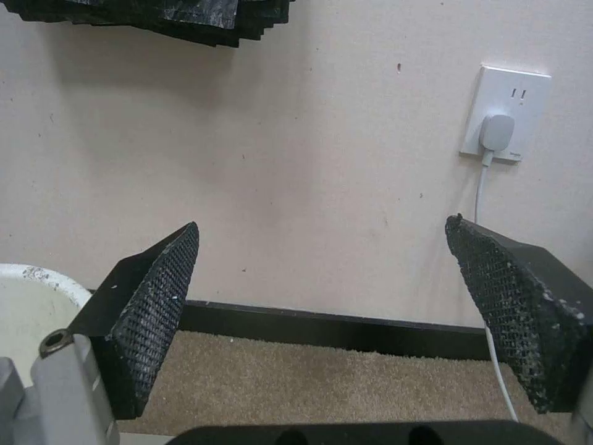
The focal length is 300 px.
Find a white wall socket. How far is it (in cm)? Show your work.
Pixel: (513, 93)
Opposite edges: (472, 105), (536, 122)
Size in the image = sqrt((536 - 472)**2 + (122 - 105)**2) = 66 px
True size ~ 9.4 cm
Depth = focal length * true size / size in the image = 300 * 9.4 / 66 = 42.7 cm
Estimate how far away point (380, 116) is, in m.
0.435
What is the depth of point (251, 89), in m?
0.426
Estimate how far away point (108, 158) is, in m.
0.466
